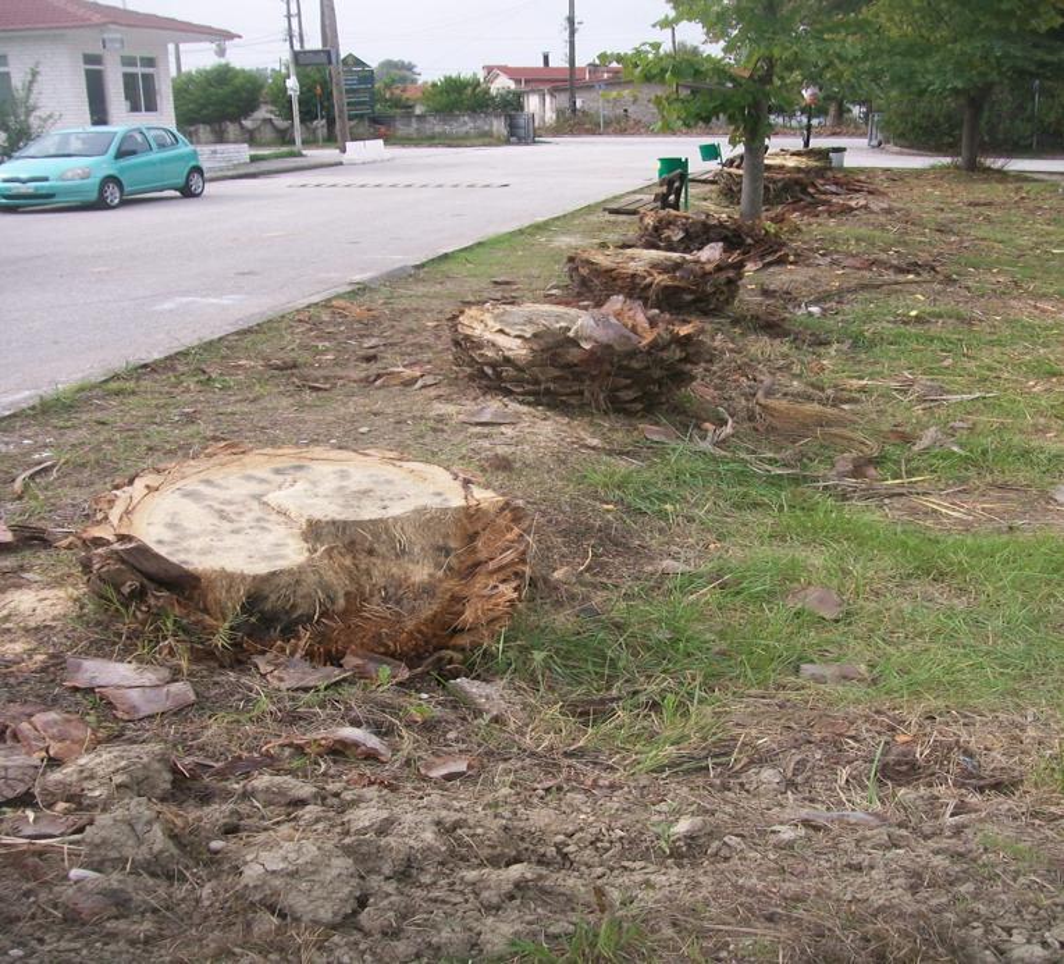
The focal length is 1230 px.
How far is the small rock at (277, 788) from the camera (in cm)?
278.1
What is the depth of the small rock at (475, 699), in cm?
350.2
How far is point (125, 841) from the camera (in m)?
2.45
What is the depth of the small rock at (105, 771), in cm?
272.7
